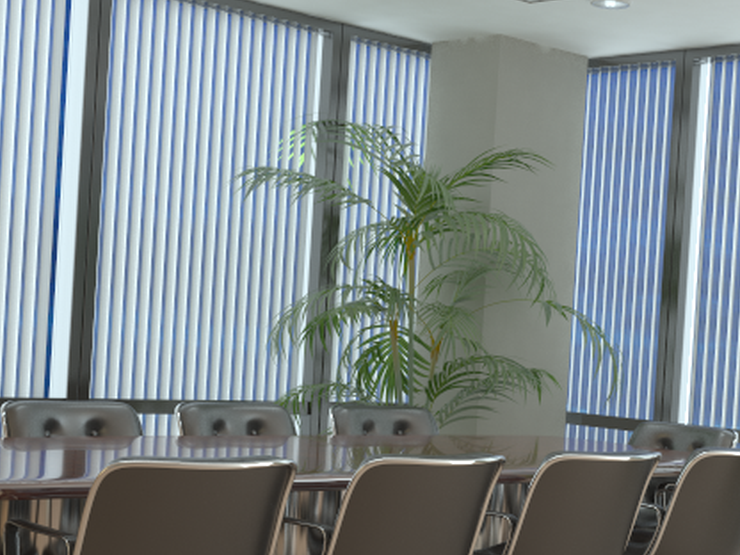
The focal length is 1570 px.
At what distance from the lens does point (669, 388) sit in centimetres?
933

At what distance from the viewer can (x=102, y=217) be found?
340 inches

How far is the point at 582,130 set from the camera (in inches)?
391

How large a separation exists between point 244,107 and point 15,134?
1.43 m

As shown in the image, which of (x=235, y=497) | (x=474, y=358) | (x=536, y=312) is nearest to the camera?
(x=235, y=497)

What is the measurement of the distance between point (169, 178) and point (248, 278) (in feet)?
2.52

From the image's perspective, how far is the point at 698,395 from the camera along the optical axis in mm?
9350

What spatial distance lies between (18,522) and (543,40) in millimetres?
5631

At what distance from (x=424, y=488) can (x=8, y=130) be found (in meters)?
4.05

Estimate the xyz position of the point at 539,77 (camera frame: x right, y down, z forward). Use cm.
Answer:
(105, -123, 966)

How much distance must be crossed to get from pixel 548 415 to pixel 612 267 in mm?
1037

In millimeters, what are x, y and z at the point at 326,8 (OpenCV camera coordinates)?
(-236, -1526, 9081)

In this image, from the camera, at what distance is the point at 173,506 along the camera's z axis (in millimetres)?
4448

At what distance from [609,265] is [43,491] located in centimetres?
588

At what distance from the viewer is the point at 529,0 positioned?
836 centimetres

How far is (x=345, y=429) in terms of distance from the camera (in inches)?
302

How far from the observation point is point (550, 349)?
9776 mm

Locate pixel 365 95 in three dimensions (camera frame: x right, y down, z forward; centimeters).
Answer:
(-2, -112, 981)

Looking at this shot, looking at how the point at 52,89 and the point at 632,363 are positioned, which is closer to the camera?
the point at 52,89

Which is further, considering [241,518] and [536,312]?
[536,312]

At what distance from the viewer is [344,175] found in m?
9.64

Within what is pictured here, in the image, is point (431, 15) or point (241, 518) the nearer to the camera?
point (241, 518)

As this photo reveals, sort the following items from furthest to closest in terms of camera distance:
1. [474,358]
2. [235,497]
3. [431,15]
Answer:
[431,15] → [474,358] → [235,497]
